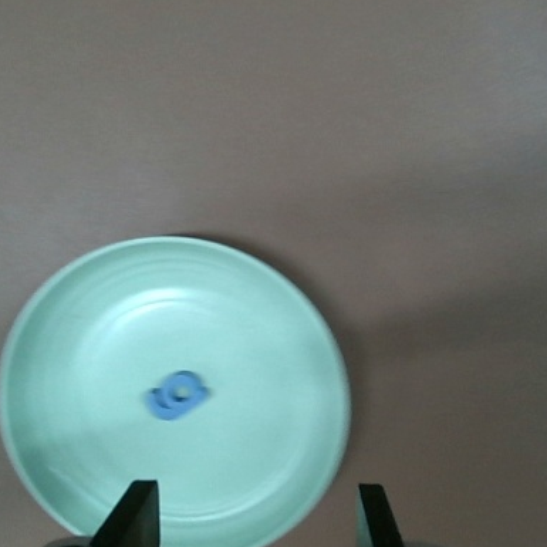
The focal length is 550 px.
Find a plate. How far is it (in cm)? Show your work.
Location: (168, 361)
Edges: (7, 337), (341, 458)
Size in pixels = √((341 − 7)² + (458 − 337)²) = 355 px
Physical size ≈ 20.1 cm
Depth = focal length × physical size / size in pixels = 550 × 20.1 / 355 = 31.1 cm
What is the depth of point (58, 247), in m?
0.325
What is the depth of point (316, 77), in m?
0.310
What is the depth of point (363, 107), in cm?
31.3
